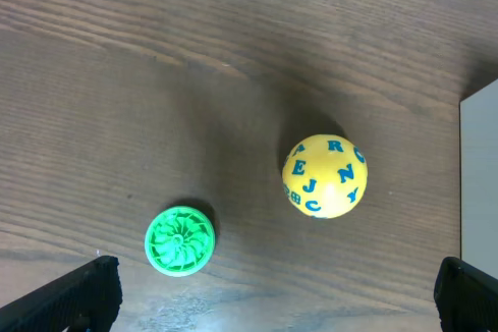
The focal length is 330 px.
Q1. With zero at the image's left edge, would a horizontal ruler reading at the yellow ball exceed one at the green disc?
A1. yes

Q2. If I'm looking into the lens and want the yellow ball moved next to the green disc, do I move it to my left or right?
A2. right

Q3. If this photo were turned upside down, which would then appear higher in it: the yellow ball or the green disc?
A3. the green disc

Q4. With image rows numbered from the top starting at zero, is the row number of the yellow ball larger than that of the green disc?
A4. no

